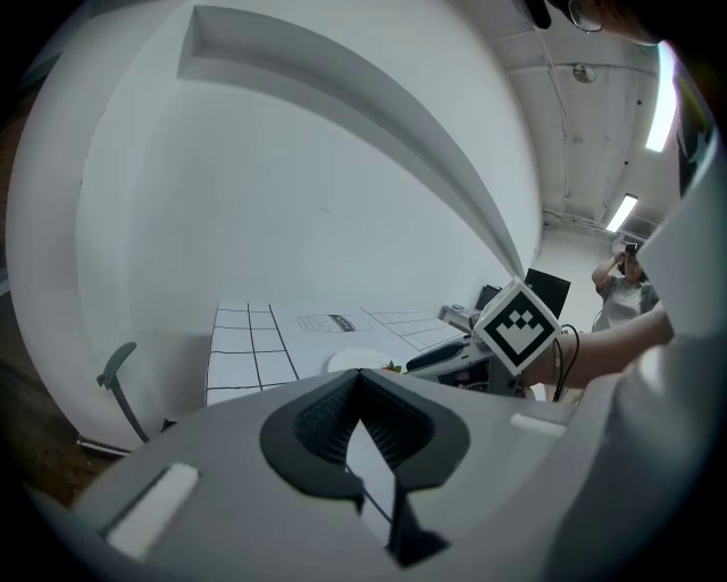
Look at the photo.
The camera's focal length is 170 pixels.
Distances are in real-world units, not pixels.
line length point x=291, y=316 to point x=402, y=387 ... 352 mm.
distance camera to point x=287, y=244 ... 474 mm.
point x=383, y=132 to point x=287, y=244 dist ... 524 mm.
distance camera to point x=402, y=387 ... 76 mm.
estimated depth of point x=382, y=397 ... 76 mm.
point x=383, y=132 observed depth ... 487 mm.
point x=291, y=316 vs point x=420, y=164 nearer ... Point x=291, y=316.
